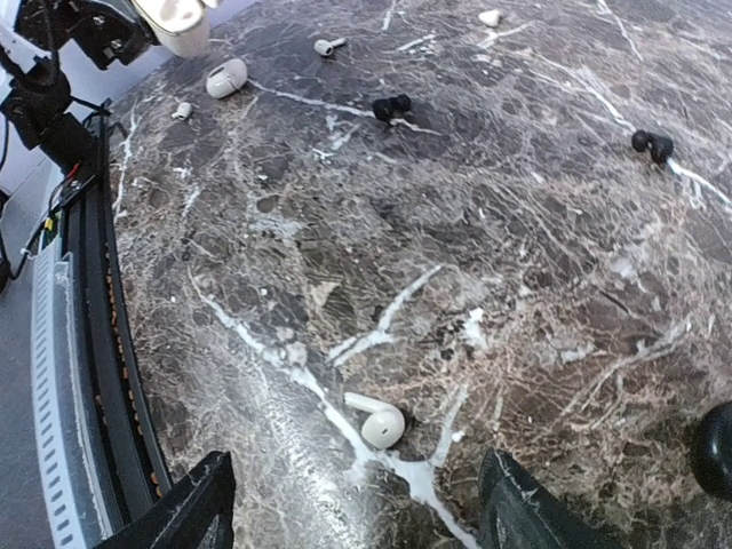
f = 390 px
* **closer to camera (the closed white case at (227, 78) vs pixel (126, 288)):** Pixel (126, 288)
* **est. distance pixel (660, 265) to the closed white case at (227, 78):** 38.8 centimeters
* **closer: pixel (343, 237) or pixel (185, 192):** Pixel (343, 237)
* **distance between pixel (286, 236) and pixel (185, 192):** 12.3 centimeters
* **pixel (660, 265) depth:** 14.9 centimeters
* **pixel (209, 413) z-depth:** 18.7 centimeters
